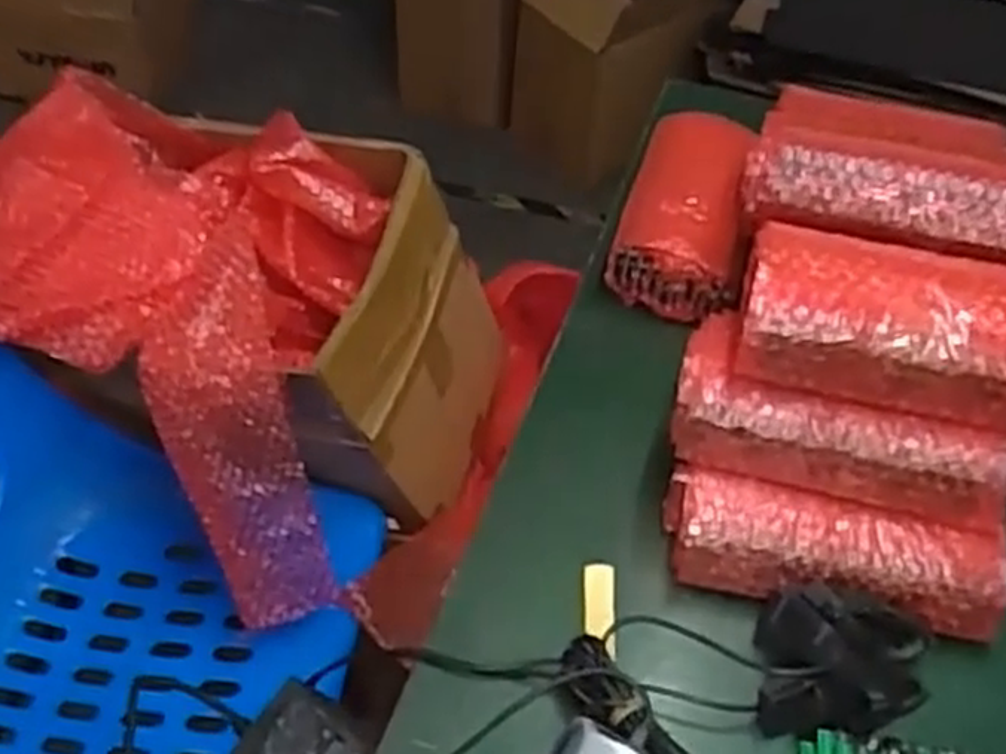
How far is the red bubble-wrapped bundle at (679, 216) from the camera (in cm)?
93.0
